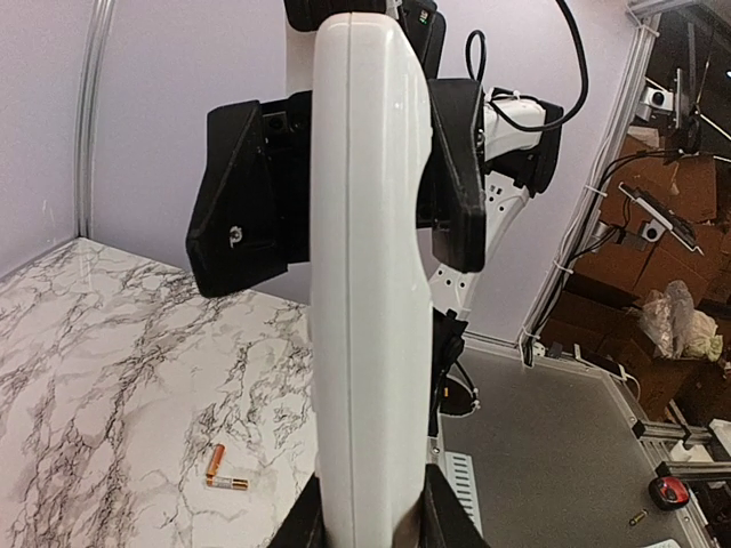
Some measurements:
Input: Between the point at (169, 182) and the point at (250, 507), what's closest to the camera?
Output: point at (250, 507)
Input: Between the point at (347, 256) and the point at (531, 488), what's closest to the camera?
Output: point at (347, 256)
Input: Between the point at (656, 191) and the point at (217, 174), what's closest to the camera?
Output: point at (217, 174)
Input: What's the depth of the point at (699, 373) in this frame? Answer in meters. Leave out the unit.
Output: 1.611
